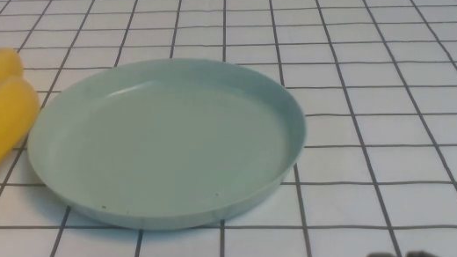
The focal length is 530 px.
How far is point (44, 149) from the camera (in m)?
0.377
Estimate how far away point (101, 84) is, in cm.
43.3
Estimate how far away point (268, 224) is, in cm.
32.9
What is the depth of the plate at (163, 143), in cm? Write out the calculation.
Actual size ≈ 18.8 cm
Opposite edges: (28, 144), (303, 144)
Apparent size = 303 - 28 = 275 px
Depth = focal length · actual size / apparent size = 530 · 18.8 / 275 = 36.2 cm
